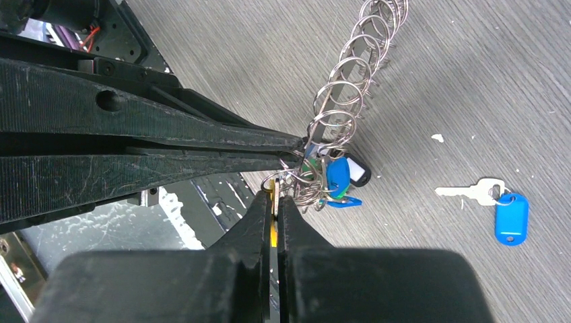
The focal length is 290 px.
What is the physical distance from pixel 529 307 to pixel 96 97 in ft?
1.192

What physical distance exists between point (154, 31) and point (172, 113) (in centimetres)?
28.8

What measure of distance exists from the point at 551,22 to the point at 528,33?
0.014 m

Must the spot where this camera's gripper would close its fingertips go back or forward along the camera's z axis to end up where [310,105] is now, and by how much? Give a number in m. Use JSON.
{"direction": "forward", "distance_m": 0.147}

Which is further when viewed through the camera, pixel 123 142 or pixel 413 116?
pixel 413 116

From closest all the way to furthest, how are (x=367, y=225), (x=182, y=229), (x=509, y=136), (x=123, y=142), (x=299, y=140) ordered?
(x=123, y=142) → (x=299, y=140) → (x=509, y=136) → (x=367, y=225) → (x=182, y=229)

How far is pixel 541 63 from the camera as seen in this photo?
0.742ft

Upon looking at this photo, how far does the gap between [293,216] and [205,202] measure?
272 millimetres

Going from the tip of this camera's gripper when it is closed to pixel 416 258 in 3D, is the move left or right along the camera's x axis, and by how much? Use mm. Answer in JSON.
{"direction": "right", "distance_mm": 19}

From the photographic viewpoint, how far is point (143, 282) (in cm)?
3.2

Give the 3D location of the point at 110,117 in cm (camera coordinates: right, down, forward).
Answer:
(-6.2, -1.7, 10.5)

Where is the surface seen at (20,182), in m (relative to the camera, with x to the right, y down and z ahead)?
(-0.083, 0.005, 0.091)

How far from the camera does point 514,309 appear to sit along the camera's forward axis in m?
0.265

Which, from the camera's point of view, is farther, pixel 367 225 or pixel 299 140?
pixel 367 225

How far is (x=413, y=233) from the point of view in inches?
11.18

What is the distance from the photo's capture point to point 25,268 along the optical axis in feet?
1.673

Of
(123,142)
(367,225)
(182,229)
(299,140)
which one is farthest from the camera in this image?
(182,229)

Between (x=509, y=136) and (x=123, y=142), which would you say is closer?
(x=123, y=142)

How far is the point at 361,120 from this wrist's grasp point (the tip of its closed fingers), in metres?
0.165

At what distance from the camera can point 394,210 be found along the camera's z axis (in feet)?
0.939

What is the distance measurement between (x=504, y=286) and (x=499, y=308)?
0.076 feet

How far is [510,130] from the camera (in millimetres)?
241

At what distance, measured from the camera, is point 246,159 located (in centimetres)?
12.8

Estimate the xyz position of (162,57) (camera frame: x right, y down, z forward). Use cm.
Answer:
(-14.3, -12.9, 34.7)

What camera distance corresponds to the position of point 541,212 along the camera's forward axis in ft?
0.802

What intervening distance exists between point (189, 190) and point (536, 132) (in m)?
0.353

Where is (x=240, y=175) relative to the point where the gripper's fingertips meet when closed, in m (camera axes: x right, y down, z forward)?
(-0.046, -0.006, 0.190)
